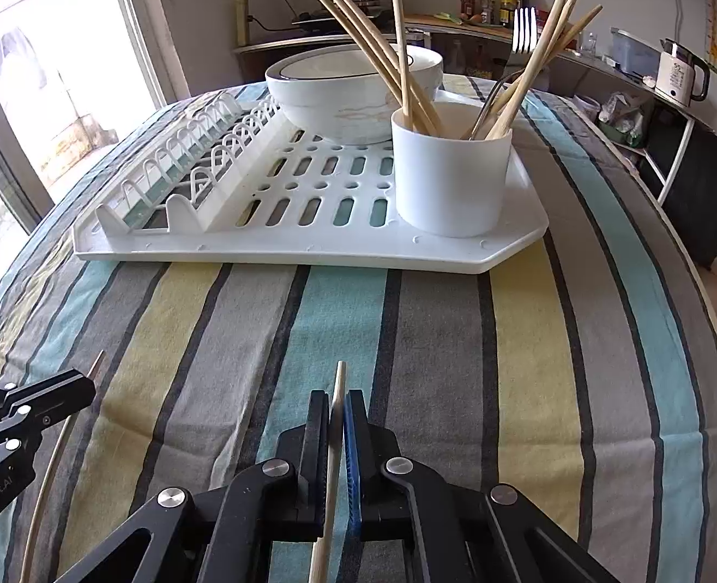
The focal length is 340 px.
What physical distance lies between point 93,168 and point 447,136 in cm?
50.8

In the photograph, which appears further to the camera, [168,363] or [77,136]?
[77,136]

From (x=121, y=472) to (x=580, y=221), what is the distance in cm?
33.3

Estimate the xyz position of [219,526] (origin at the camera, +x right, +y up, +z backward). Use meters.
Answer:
(-0.027, -0.047, -0.050)

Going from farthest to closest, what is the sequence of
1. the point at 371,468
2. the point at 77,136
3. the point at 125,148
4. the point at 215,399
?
the point at 77,136 > the point at 125,148 > the point at 215,399 > the point at 371,468

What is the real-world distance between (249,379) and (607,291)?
21.5cm

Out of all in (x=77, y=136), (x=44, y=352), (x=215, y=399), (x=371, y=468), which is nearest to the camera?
(x=371, y=468)

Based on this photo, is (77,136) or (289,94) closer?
(289,94)

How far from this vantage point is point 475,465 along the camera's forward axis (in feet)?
0.391

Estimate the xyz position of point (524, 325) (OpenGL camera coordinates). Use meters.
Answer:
(0.087, -0.016, -0.160)

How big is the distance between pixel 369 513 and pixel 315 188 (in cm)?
21.3

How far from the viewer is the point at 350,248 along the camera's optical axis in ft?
0.598

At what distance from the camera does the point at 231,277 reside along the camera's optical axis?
191 millimetres

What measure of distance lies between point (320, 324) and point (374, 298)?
31 mm

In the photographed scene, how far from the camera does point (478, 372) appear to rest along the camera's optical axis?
0.145 meters

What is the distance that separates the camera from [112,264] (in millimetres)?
215

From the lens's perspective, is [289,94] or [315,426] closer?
[315,426]

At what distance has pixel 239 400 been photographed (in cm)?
14.3

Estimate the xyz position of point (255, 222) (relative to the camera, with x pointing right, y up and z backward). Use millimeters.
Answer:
(-68, 47, -213)

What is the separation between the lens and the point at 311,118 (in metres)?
0.236

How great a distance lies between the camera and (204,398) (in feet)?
0.470

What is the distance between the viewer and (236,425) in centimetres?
13.4

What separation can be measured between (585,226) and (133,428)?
0.320 metres
